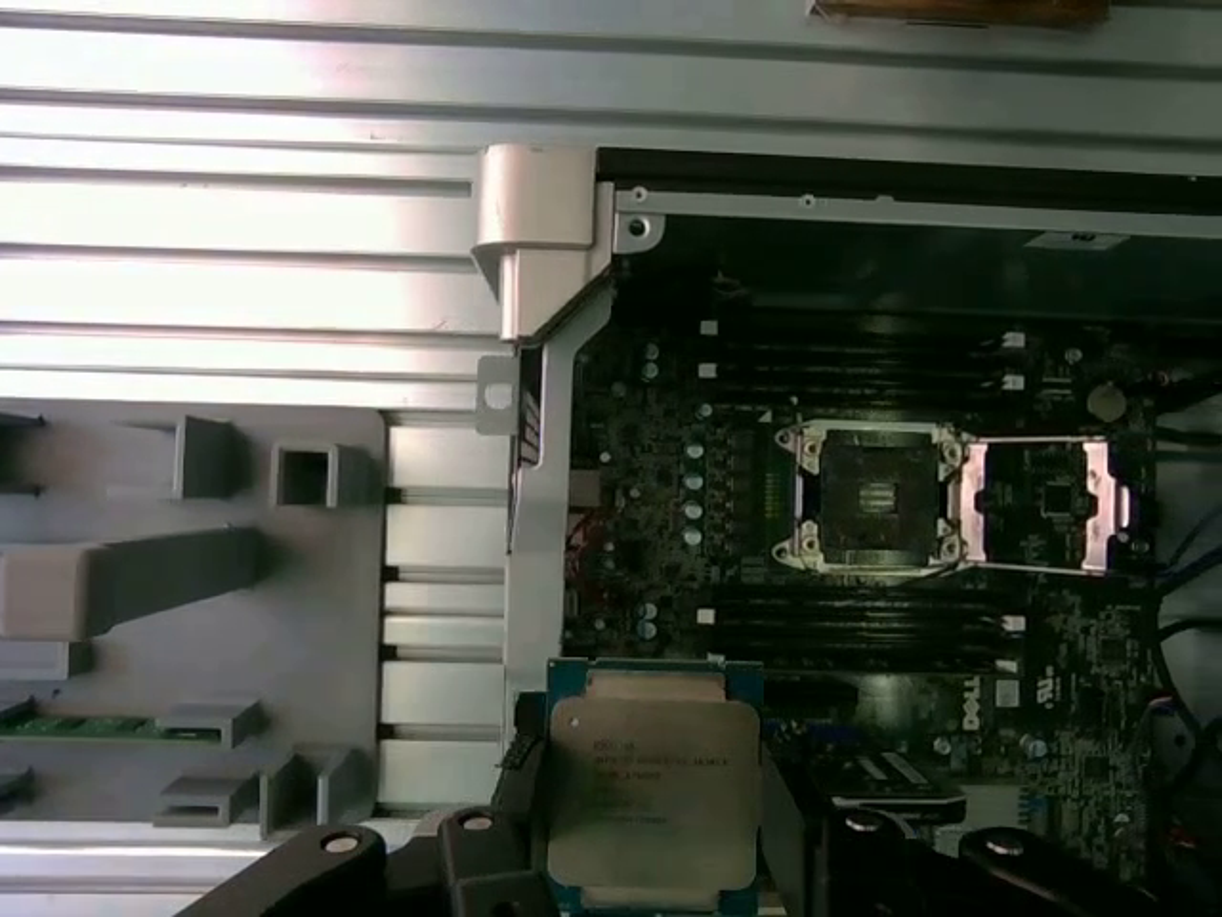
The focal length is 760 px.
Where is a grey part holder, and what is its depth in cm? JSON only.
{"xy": [329, 476], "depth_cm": 34.0}
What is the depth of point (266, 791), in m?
0.336
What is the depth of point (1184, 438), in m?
0.392
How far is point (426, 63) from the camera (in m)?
0.389
